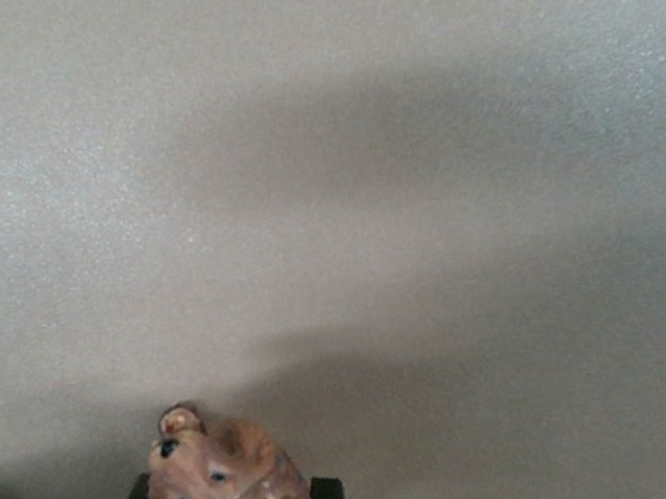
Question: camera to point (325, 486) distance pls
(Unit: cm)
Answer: 15 cm.

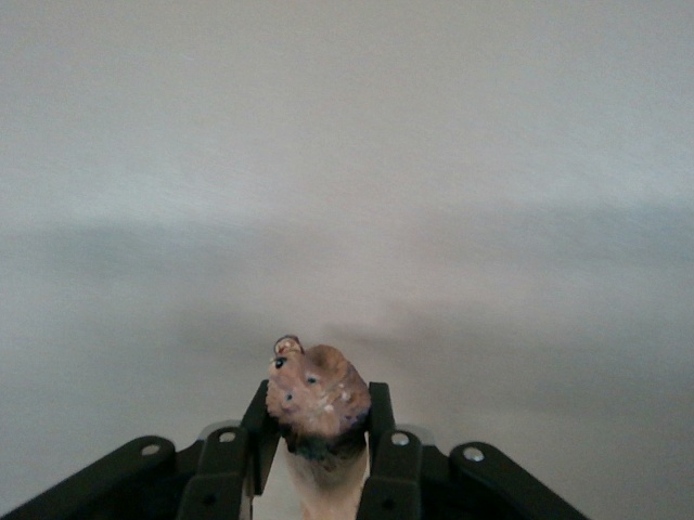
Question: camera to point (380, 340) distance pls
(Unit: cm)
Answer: 22 cm.

